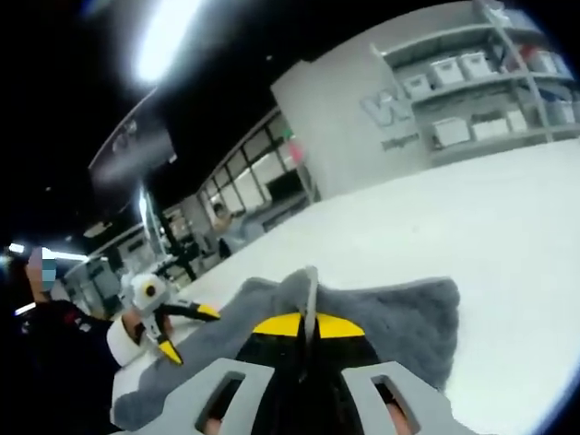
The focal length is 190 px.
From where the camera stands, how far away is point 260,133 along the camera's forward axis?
4.063m

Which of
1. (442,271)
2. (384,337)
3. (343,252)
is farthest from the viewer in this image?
(343,252)

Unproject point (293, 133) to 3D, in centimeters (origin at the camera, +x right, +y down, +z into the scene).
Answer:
(4.1, -129.4, 280.6)

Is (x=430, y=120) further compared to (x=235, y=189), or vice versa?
(x=235, y=189)

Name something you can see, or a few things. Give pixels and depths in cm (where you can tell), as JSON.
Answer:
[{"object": "table", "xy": [494, 225]}, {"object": "towel", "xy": [402, 318], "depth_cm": 14.0}]

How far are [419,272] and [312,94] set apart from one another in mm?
2885

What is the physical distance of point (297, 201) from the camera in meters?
2.782

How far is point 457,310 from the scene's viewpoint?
4.28 inches

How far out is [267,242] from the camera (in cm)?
73.5

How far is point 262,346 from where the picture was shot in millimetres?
70

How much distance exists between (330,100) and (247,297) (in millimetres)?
2740

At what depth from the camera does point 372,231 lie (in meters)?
0.382

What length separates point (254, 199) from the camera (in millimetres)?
5049

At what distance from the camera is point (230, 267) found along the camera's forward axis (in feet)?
2.062

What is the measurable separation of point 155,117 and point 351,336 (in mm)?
835

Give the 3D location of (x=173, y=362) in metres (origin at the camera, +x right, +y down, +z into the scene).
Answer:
(-0.185, 0.218, 0.198)

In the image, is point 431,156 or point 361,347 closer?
point 361,347

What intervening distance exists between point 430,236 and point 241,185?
5.238m
